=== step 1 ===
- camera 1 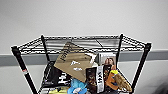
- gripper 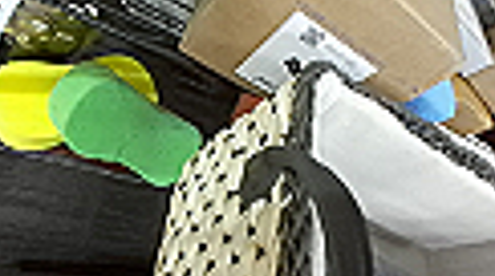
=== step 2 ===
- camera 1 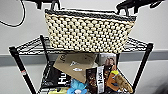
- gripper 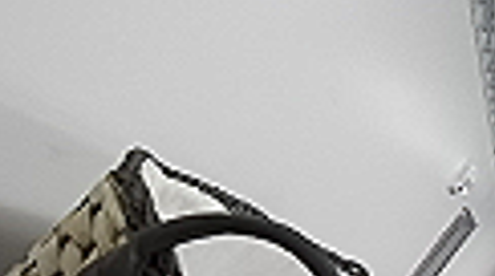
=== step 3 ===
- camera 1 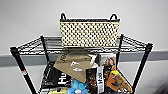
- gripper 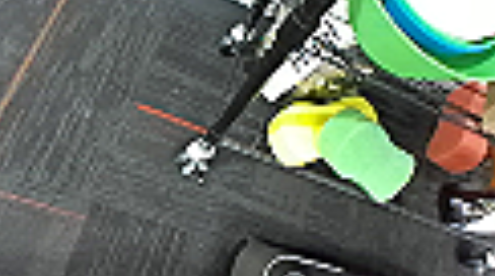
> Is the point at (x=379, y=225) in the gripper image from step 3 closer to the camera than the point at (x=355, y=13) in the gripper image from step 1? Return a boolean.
False
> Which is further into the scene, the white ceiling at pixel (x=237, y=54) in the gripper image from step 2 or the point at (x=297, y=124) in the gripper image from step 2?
The point at (x=297, y=124) in the gripper image from step 2.
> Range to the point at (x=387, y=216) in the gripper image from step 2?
Approximately 1052 mm.
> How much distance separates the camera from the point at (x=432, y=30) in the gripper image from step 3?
Approximately 318 mm.
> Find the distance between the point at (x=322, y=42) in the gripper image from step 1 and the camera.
Approximately 260 mm.
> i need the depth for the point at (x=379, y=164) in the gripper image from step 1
Approximately 321 mm.
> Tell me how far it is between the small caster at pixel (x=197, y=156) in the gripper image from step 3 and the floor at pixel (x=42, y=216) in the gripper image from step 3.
Approximately 327 mm.
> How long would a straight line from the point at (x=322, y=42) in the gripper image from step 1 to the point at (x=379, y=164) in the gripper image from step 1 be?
Approximately 128 mm.
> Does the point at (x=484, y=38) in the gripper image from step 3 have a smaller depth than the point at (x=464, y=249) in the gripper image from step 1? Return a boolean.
True
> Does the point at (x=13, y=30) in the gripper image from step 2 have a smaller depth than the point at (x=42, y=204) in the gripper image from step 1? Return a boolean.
True
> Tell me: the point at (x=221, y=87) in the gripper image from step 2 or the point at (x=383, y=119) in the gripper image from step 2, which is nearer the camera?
The point at (x=221, y=87) in the gripper image from step 2.
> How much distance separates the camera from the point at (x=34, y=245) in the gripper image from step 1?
Approximately 669 mm.
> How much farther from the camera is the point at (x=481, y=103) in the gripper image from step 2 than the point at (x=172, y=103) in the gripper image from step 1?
225 mm.
